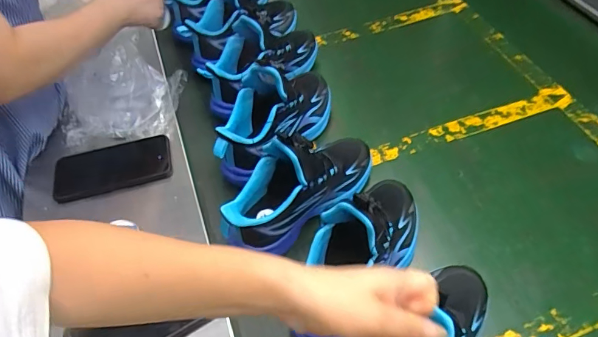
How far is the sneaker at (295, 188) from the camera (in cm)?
53.8
